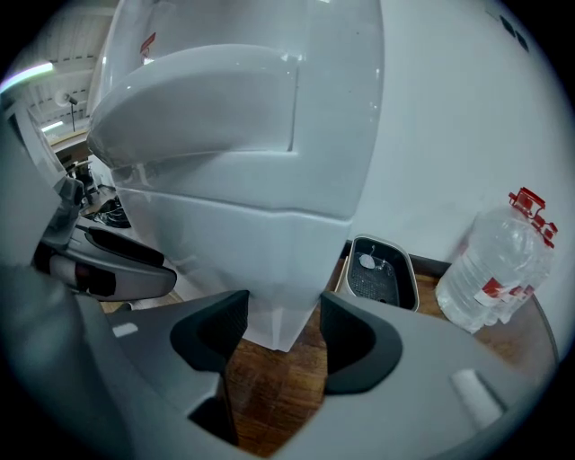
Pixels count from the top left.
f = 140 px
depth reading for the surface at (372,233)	428 millimetres
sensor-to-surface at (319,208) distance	51 millimetres
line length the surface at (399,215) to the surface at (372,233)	112 millimetres
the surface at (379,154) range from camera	312 millimetres
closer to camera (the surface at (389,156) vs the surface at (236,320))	the surface at (236,320)
